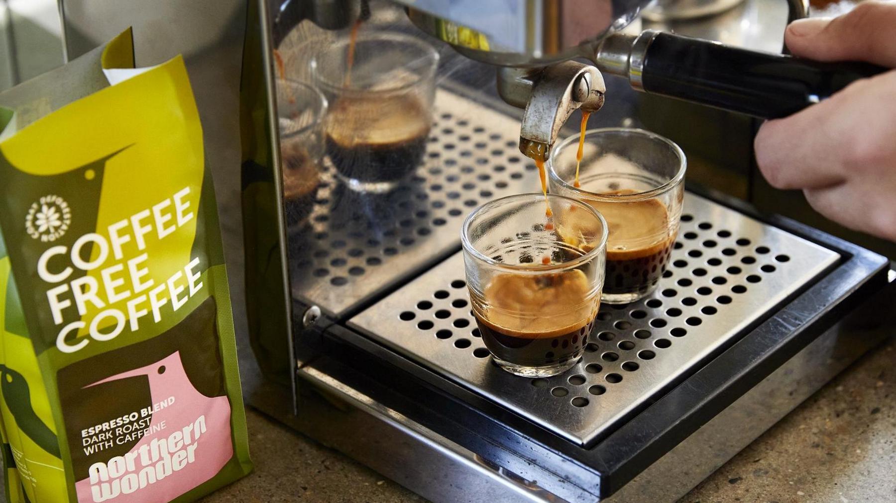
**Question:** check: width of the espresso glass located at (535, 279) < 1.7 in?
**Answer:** No.

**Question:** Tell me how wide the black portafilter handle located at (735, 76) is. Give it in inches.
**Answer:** 0.9

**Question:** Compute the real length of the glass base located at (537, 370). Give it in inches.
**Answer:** 1.4

